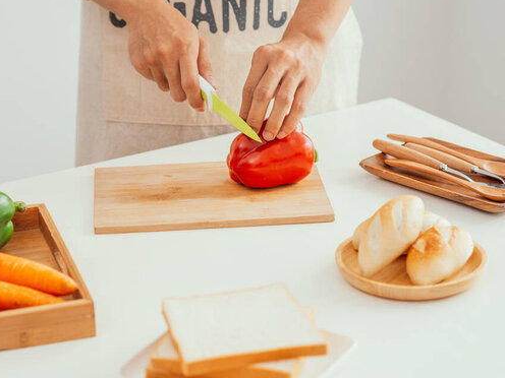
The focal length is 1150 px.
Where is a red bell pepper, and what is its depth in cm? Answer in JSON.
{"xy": [271, 160], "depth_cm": 141.1}
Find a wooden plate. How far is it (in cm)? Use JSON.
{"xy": [400, 279], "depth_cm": 117.1}
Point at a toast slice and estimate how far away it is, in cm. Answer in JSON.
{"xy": [239, 328], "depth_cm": 101.6}
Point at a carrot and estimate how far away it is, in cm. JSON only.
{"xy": [23, 273], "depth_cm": 113.4}
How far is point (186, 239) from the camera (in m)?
1.312
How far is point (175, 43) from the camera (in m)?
1.464
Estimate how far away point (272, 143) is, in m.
1.437
